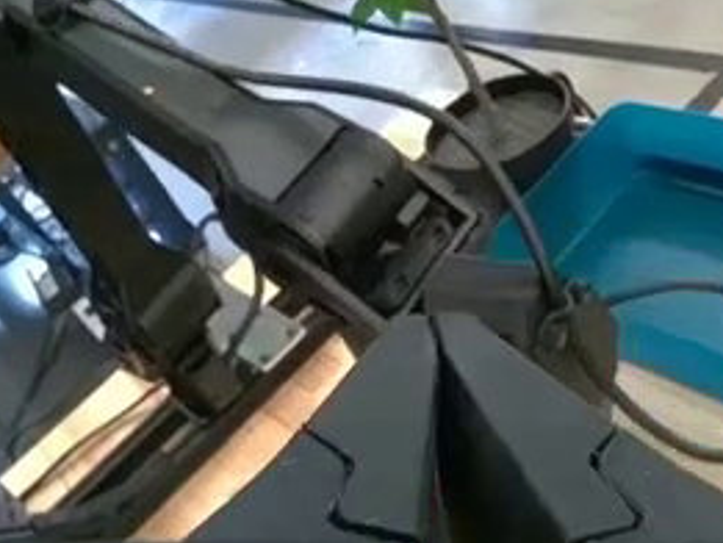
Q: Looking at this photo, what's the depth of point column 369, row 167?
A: It's 39.3 cm away.
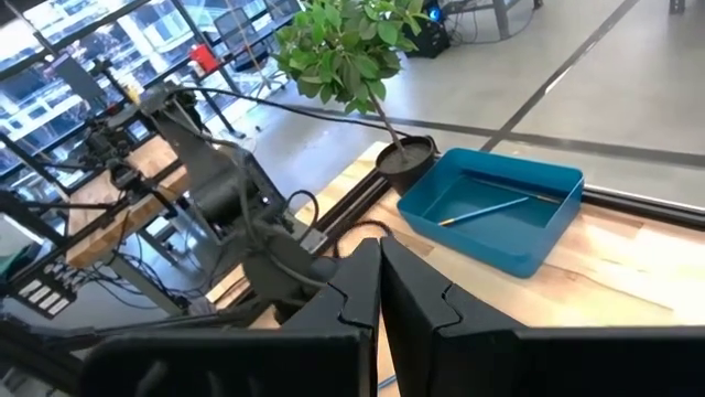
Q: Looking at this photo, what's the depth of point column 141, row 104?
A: It's 46.1 cm away.
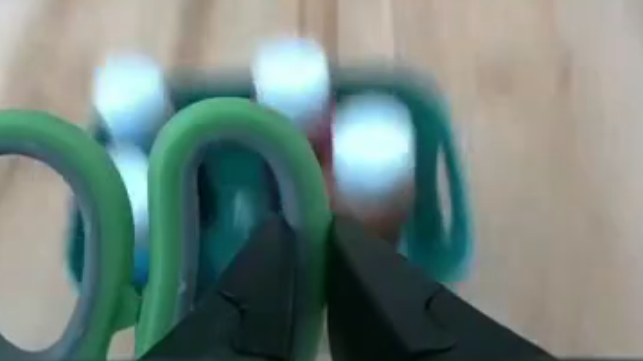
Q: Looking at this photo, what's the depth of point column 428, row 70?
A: It's 32.6 cm away.
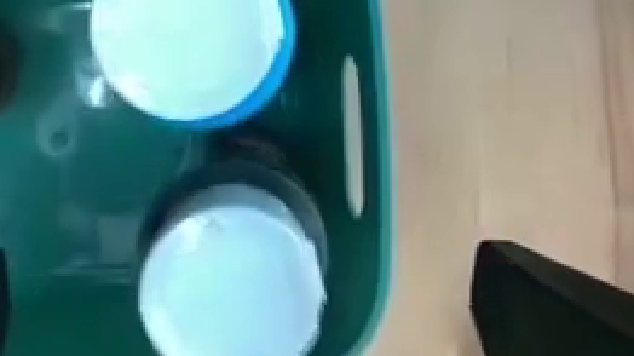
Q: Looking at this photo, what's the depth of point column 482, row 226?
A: It's 22.0 cm away.
